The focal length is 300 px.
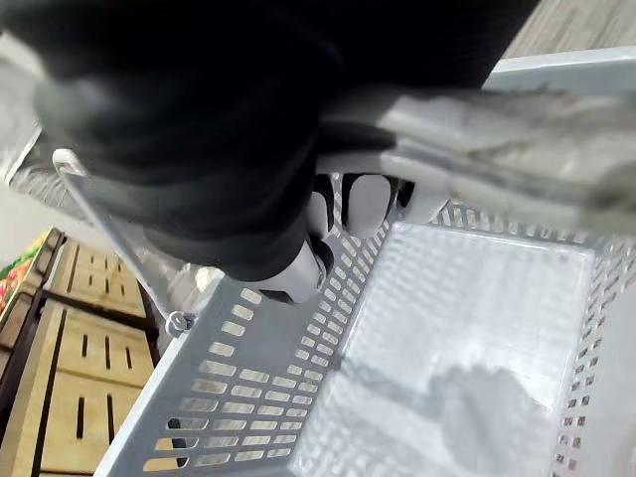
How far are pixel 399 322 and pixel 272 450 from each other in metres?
0.184

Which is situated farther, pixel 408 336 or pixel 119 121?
pixel 408 336

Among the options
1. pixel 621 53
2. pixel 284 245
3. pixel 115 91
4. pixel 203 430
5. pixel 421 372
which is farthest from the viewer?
pixel 421 372

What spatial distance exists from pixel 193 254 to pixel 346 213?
52 mm

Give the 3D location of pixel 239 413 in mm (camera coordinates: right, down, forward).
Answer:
(-58, 135, 247)

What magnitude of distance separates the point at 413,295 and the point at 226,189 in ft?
1.019

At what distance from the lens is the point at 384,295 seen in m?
0.348

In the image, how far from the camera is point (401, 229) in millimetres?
372

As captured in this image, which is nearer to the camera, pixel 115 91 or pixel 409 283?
pixel 115 91

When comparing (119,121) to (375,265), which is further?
(375,265)

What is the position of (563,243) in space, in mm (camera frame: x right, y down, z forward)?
(238, -6, 280)

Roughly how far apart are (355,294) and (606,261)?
8.74 inches

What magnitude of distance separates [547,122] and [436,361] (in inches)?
11.49

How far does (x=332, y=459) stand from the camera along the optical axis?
301 millimetres

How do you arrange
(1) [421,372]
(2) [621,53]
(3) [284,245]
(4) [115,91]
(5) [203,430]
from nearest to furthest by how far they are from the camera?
(4) [115,91] < (3) [284,245] < (2) [621,53] < (5) [203,430] < (1) [421,372]

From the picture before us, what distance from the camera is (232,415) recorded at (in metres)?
0.240

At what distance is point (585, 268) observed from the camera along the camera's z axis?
0.267 meters

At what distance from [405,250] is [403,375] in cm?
13.8

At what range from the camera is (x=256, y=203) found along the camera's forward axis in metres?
0.062

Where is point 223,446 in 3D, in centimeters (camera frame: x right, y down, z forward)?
(-7.0, 15.9, 24.3)

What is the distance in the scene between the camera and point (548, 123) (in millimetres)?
50

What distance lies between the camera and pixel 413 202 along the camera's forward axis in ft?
0.312

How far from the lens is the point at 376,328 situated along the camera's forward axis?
0.337 meters
